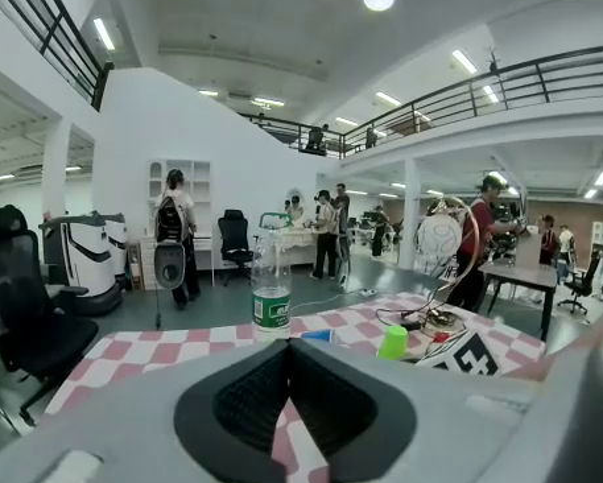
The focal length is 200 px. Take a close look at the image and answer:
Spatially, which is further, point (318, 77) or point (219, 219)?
point (318, 77)

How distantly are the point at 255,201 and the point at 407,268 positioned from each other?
3.392m

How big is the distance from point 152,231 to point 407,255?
4719mm

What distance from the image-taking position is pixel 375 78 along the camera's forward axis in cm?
438.1

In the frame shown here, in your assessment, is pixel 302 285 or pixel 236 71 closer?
pixel 302 285

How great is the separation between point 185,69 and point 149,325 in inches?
290.33

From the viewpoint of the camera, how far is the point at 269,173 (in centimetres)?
341.8

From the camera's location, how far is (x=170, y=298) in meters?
2.151

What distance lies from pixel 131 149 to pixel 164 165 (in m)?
0.661

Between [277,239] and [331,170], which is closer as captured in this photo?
[277,239]

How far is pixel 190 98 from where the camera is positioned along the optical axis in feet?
8.457

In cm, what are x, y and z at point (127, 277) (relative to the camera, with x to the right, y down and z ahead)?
(-236.4, 50.4, 214.8)

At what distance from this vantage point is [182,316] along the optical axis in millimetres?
1824

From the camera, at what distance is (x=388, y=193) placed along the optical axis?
7003mm

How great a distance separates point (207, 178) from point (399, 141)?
3.802 m

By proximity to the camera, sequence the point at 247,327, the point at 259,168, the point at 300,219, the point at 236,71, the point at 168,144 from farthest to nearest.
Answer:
the point at 236,71
the point at 300,219
the point at 259,168
the point at 168,144
the point at 247,327

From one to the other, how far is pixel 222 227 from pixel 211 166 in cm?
96.4

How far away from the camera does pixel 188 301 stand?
2.163 metres

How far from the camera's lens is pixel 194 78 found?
5079 mm

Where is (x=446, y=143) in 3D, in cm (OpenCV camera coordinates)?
(260.6, -173.7, 295.3)

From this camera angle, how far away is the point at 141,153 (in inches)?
93.61

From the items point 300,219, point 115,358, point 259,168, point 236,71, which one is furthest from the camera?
point 236,71

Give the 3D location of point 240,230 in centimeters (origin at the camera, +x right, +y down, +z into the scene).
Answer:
(-99.5, -18.5, 318.0)
